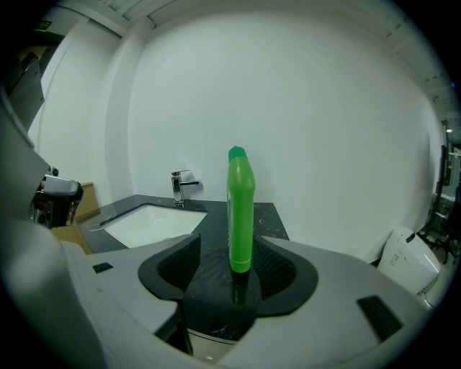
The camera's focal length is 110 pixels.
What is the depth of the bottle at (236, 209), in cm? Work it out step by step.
Actual span ~ 3.7 cm
Edge pixels: (227, 209), (253, 209)
Apparent span = 253 - 227 = 26 px
Distance from the camera = focal length * actual span / apparent span = 110 * 3.7 / 26 = 15.7 cm
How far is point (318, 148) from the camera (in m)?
0.42
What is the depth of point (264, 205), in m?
0.49
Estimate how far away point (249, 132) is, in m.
0.48
